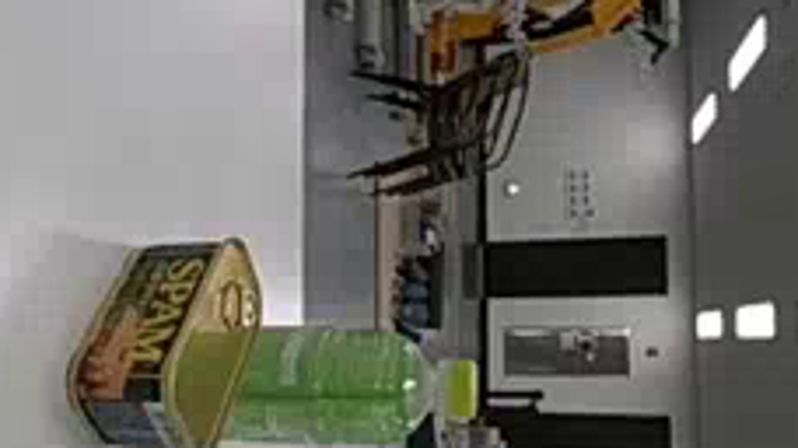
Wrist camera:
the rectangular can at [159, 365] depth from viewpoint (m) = 0.300
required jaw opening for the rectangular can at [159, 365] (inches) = 2.8
